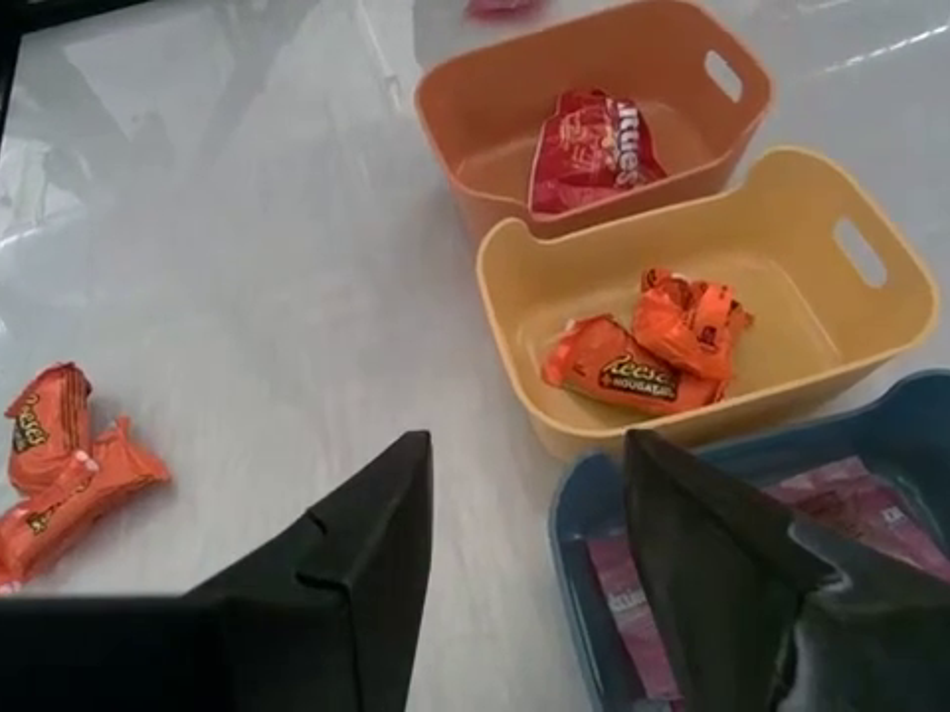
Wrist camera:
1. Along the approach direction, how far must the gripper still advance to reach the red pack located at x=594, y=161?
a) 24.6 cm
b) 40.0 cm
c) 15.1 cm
a
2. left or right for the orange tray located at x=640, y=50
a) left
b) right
b
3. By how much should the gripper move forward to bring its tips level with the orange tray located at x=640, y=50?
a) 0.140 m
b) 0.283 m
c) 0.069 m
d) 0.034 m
b
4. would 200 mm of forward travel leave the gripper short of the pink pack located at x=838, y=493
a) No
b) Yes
a
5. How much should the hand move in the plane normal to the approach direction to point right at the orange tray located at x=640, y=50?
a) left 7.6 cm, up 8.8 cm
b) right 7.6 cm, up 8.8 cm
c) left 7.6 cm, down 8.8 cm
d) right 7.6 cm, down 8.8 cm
b
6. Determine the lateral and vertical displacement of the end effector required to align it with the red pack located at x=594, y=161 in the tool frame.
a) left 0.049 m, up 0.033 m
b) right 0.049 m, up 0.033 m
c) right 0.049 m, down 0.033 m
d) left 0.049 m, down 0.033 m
b
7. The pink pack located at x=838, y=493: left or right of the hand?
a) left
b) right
b
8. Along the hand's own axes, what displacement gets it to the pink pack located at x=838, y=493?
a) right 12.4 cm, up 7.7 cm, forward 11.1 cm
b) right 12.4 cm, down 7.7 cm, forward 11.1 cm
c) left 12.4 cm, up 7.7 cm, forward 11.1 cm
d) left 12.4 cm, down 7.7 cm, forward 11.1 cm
b
